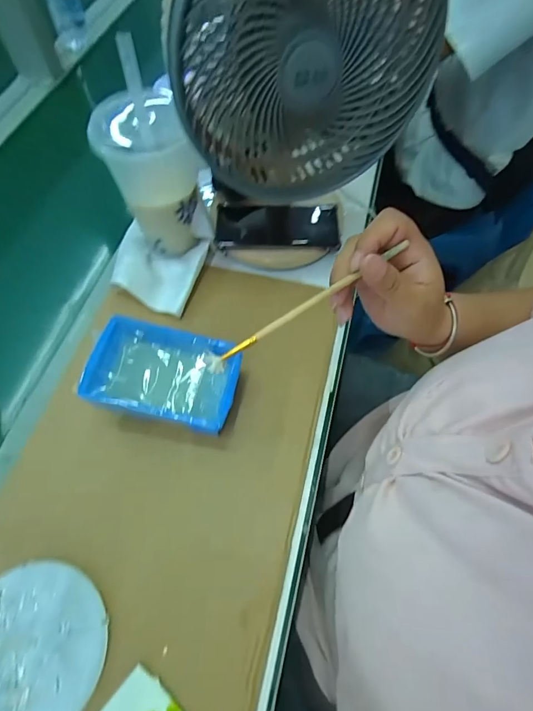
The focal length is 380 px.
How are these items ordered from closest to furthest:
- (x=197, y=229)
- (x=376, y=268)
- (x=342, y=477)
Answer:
(x=376, y=268) → (x=342, y=477) → (x=197, y=229)

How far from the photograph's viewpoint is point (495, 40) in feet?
1.567

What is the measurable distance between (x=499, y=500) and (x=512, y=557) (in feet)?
0.094

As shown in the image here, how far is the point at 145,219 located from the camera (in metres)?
0.475

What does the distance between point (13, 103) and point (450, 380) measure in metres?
0.958

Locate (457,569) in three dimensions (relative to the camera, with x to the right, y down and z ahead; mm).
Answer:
(94, 106, 186)

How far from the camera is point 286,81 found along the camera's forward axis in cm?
32.7

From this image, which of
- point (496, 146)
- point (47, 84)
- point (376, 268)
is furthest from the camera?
point (47, 84)

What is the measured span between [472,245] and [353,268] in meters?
0.838

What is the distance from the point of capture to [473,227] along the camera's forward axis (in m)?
0.906

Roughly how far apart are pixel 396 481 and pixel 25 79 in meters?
1.028

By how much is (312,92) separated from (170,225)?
22.5 centimetres

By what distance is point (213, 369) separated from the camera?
0.286 meters

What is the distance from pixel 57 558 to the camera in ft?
1.132

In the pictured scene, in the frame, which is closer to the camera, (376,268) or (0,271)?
(376,268)

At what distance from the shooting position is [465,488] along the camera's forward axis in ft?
0.693

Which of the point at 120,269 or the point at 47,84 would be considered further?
the point at 47,84

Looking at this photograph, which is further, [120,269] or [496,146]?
[496,146]

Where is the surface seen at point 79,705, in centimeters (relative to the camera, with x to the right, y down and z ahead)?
(-15.2, 28.5, 29.9)

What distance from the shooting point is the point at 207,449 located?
1.325ft

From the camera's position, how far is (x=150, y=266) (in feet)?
1.726

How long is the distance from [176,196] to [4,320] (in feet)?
1.787

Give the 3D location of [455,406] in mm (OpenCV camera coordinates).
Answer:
(123, 34, 252)
